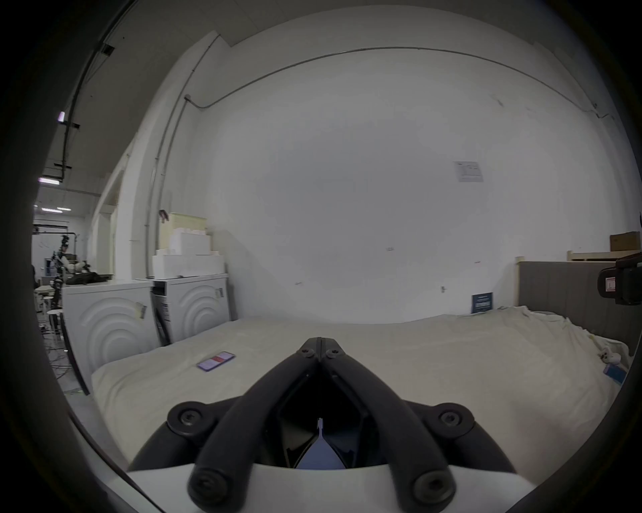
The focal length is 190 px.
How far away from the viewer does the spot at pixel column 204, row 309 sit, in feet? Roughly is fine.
~4ft
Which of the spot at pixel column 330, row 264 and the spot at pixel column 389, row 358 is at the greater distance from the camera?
the spot at pixel column 330, row 264
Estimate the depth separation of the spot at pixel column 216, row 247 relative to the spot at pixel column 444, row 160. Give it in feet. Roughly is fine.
~2ft
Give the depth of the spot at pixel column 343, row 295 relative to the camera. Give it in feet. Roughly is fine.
~4ft
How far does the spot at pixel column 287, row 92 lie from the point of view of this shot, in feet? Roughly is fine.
~5ft
